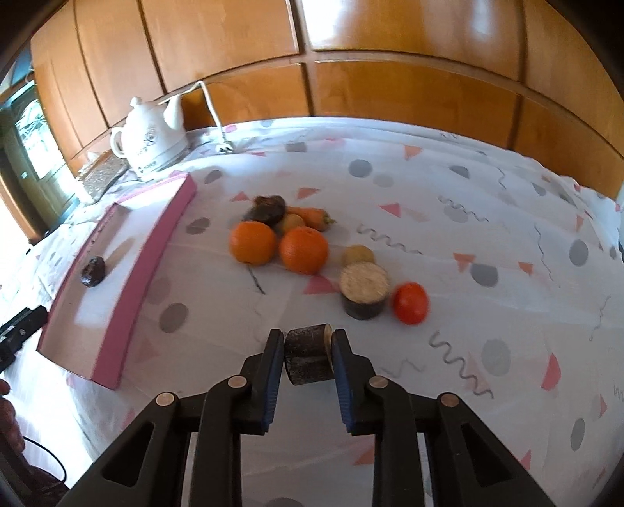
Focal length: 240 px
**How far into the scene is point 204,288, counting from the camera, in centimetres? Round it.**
20 centimetres

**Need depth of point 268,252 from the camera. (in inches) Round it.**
8 inches

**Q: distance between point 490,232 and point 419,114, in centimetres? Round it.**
25 centimetres

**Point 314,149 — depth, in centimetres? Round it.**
30 centimetres

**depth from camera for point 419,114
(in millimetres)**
315 millimetres

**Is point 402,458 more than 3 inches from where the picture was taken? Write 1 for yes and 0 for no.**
0

